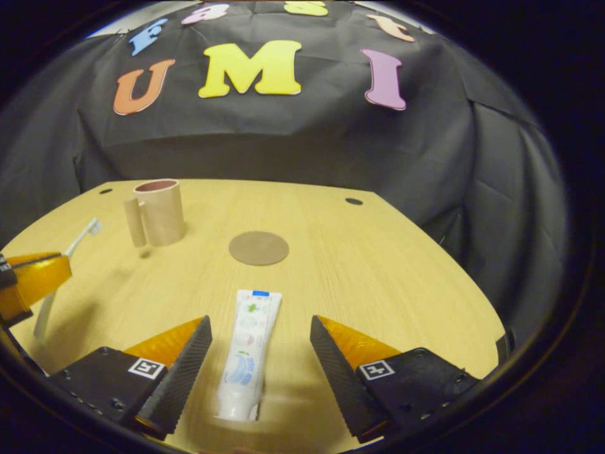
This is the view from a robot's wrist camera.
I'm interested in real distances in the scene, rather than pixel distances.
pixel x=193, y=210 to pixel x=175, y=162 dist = 33.4 cm
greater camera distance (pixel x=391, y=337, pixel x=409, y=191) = pixel x=409, y=191
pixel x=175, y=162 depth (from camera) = 54.1 cm
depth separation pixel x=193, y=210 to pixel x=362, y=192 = 28.4 cm
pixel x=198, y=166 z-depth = 56.1 cm
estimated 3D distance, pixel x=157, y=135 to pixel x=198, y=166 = 20.8 cm
